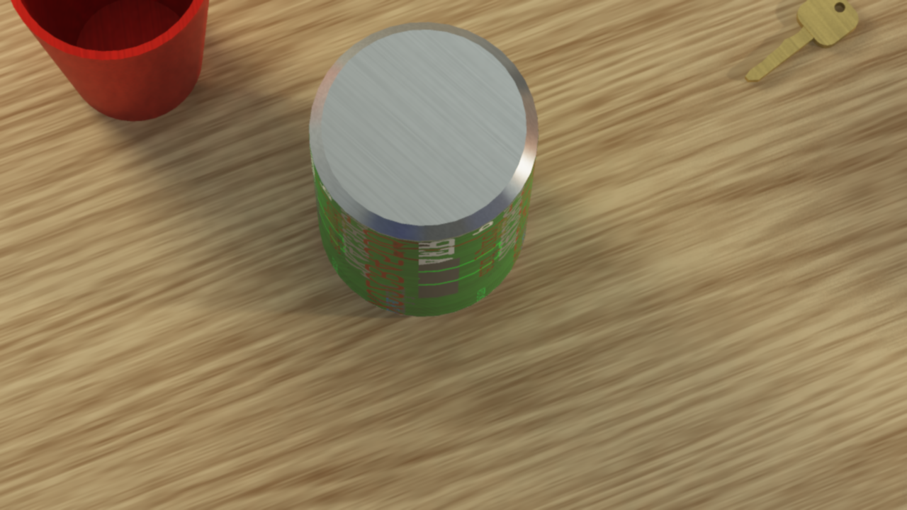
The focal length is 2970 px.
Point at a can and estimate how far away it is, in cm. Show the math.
Position in the image: (423, 167)
Edge pixels: (311, 154), (531, 183)
Apparent size = √((531 − 311)² + (183 − 154)²) = 222 px
Actual size ≈ 7.2 cm
Depth = focal length × actual size / apparent size = 2970 × 7.2 / 222 = 96.3 cm
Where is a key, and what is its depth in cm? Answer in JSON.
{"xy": [813, 28], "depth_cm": 107.7}
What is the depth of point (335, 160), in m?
0.95
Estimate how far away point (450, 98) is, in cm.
95.6
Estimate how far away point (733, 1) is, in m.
1.08
